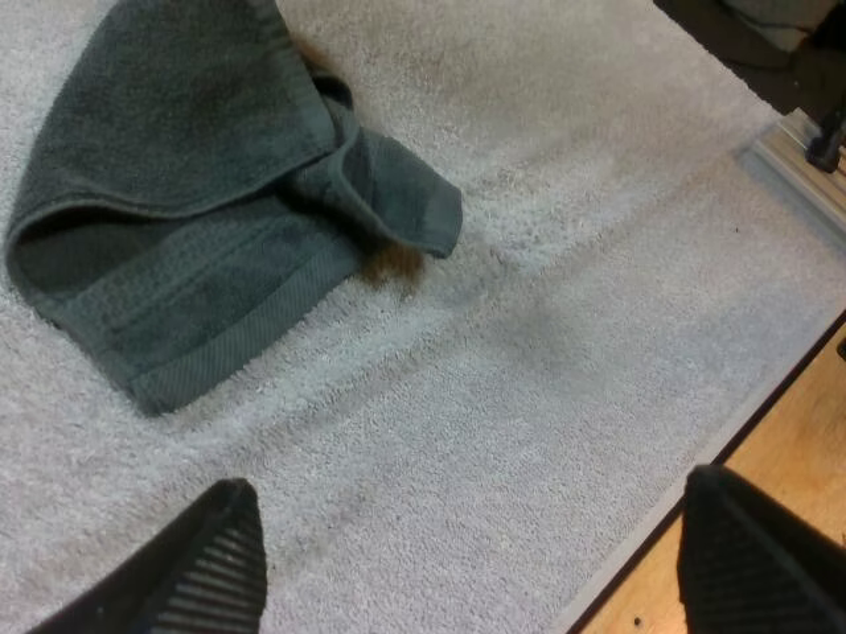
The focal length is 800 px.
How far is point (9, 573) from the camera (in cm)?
28.9
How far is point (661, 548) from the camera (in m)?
0.385
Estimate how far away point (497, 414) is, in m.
0.396
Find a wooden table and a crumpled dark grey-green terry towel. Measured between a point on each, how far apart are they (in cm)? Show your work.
Wooden table: at (795, 464), depth ≈ 44.3 cm
Crumpled dark grey-green terry towel: at (173, 197), depth ≈ 38.4 cm
Gap across the image ≈ 34.8 cm
Depth gap = 44.3 - 38.4 = 5.9 cm
Distance = √(gap across the image² + depth gap²) = √(34.8² + 5.9²) = 35.3 cm
